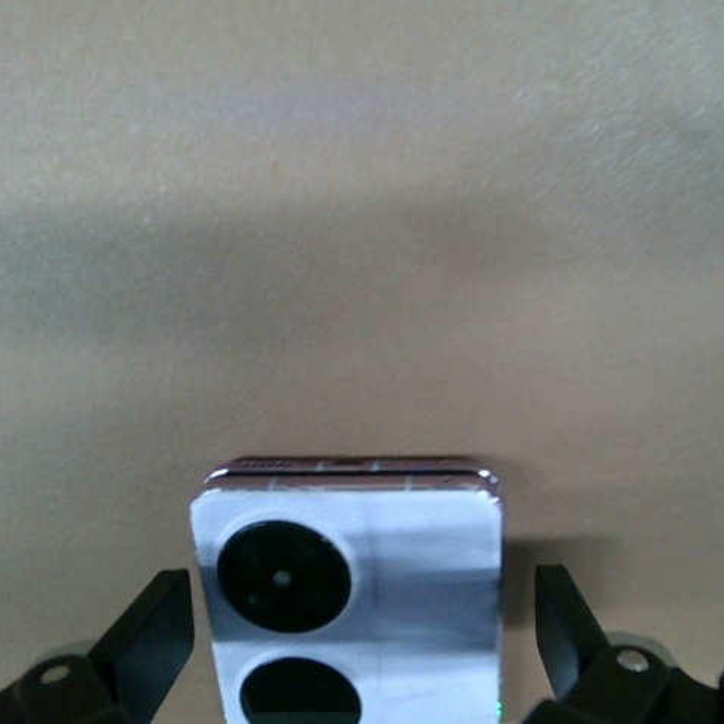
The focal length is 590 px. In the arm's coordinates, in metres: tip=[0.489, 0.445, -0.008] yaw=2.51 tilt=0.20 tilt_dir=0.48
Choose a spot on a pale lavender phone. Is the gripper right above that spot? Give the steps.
Pale lavender phone: at (347, 581)
Spot straight below the gripper: (365, 576)
Gap right in the picture ≈ 0.000 m
Gap up in the picture ≈ 0.017 m
Picture right, in the arm's axes = (cos(yaw), sin(yaw)) = (cos(2.51), sin(2.51)) = (-0.807, 0.590)
Picture up, in the arm's axes = (-sin(yaw), cos(yaw)) = (-0.590, -0.807)
Move = gap right × picture right + gap up × picture up = 0.000 × (-0.807, 0.590) + 0.017 × (-0.590, -0.807) = (-0.010, -0.014) m
Target = tip + move = (0.489, 0.445) + (-0.010, -0.014) = (0.479, 0.431) m
Length of the move = √((-0.010)² + (-0.014)²) = 0.017 m
Lined up (within 0.02 m)? 0.017 < 0.02, so yes
